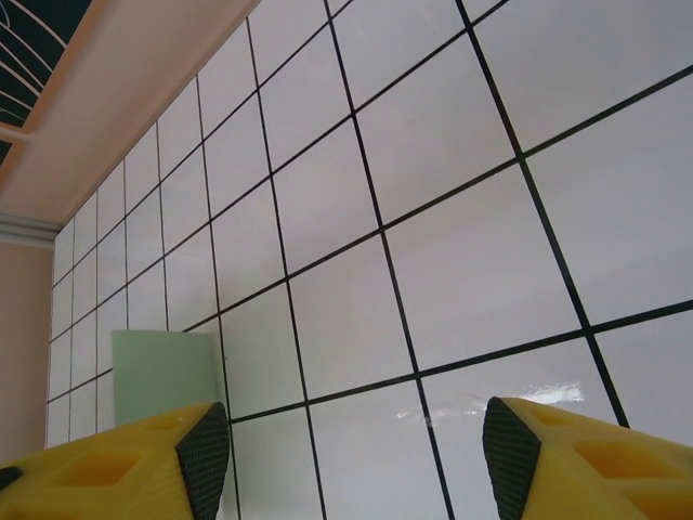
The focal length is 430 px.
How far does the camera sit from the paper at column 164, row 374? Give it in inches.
About 14.7 inches from the camera.

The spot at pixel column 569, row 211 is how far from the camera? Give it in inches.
Roughly 8.6 inches from the viewpoint.

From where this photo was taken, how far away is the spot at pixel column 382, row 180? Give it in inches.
That's 11.9 inches.

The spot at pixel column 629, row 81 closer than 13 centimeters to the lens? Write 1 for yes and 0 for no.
0

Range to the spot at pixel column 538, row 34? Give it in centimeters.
Looks like 24.2 centimeters.

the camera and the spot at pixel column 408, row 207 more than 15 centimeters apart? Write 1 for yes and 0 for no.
1

